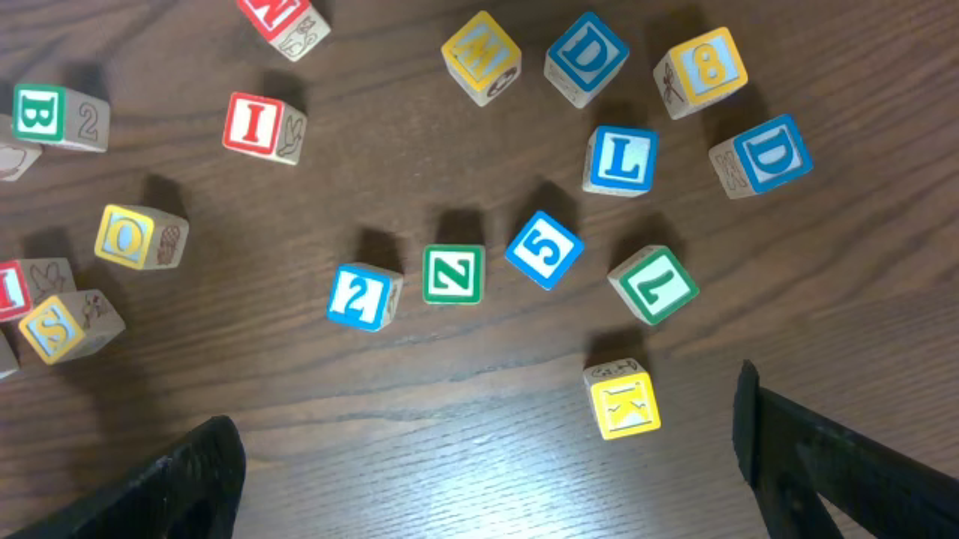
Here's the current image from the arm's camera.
Prompt: Tearing strips off a print of this image starting at its bottom, which of the red-lettered cube at (264, 132) or the yellow-topped cube at (481, 51) is torn away first?
Response: the red-lettered cube

Prompt: If someone who confuses left with right were asked to point at the object on the left here, which would they point at, the red-lettered cube at (264, 132) or the yellow-topped cube at (481, 51)?
Response: the yellow-topped cube

Prompt: Would the red-lettered cube at (264, 132) appear on the left or right if this photo were shown mirrored?
Response: right

Prompt: If a printer prints this photo starting from its top edge, which of the yellow-topped cube at (481, 51) or the red-lettered cube at (264, 132) gets printed first?
Response: the yellow-topped cube

